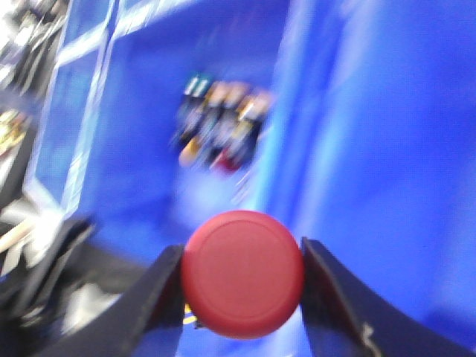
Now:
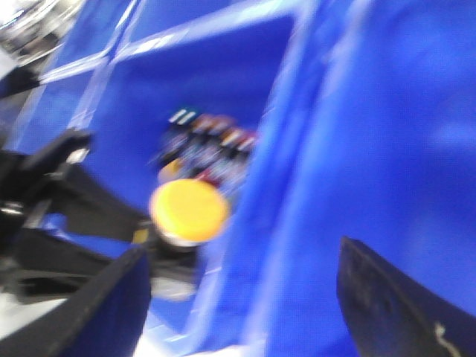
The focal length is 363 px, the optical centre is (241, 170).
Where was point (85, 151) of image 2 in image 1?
moved
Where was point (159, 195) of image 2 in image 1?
moved
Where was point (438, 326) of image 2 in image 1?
on the gripper
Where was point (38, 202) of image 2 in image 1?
moved
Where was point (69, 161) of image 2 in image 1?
moved
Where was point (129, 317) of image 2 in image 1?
on the gripper
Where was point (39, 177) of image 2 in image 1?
moved
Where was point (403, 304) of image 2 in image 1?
on the gripper
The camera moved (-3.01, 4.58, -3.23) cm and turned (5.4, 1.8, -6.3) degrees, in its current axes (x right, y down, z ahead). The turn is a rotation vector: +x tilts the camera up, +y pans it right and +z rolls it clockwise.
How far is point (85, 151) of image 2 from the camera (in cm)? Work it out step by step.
In image 1: it moved, so can't triangulate
Estimated depth ~ 25.8 cm
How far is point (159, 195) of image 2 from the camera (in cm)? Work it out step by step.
In image 1: it moved, so can't triangulate
Estimated depth ~ 17.9 cm
